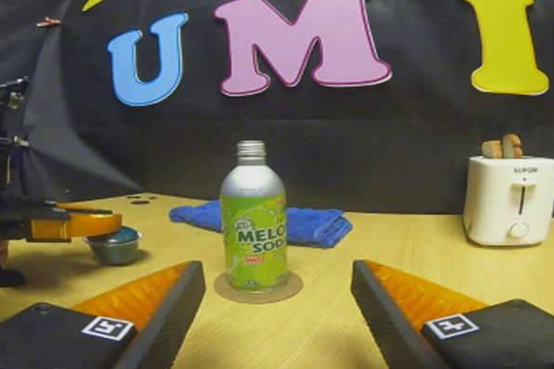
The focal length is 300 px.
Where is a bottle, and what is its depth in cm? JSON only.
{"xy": [252, 186], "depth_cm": 26.4}
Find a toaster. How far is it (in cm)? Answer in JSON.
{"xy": [509, 182], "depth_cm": 30.7}
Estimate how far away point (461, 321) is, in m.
0.069
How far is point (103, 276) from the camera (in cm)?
30.4
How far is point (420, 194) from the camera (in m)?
0.536
